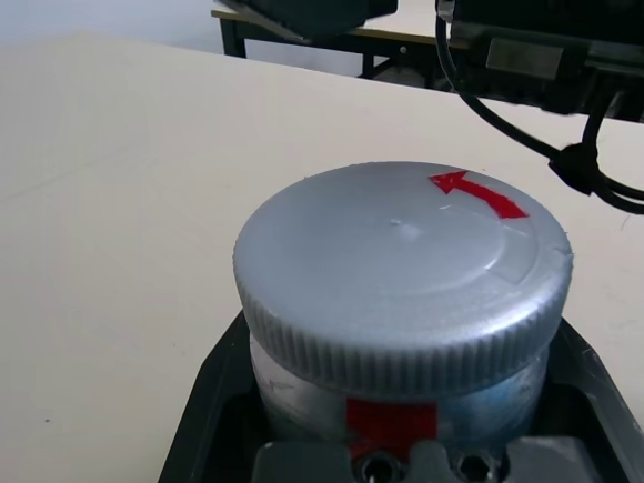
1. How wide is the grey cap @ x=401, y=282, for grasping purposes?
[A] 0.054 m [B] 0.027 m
[A]
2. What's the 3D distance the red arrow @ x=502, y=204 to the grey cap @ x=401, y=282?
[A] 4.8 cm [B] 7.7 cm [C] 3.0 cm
[C]
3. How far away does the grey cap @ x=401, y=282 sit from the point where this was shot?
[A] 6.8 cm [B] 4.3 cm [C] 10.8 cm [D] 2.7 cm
[A]
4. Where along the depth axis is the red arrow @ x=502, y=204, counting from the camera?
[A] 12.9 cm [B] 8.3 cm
[B]
